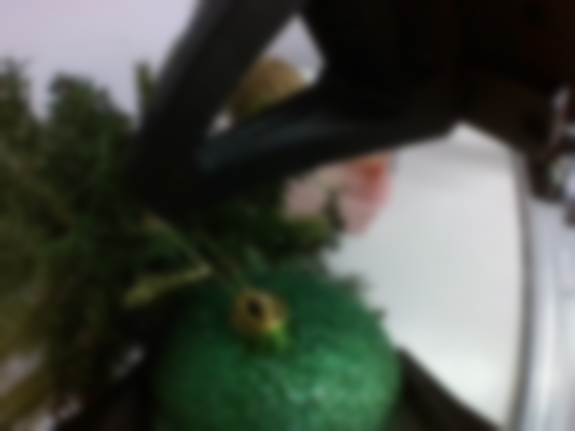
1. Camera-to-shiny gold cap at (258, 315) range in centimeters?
roughly 6.3cm
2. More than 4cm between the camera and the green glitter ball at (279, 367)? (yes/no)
yes
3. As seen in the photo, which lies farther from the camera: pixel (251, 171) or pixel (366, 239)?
pixel (366, 239)
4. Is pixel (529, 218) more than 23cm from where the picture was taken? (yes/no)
yes
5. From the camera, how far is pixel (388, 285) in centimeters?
roughly 39.3cm
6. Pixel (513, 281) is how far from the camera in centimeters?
roughly 37.4cm
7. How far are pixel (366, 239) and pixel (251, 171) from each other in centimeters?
roughly 38.9cm
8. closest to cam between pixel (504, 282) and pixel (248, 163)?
pixel (248, 163)
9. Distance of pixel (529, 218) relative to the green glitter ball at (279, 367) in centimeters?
roughly 57.2cm
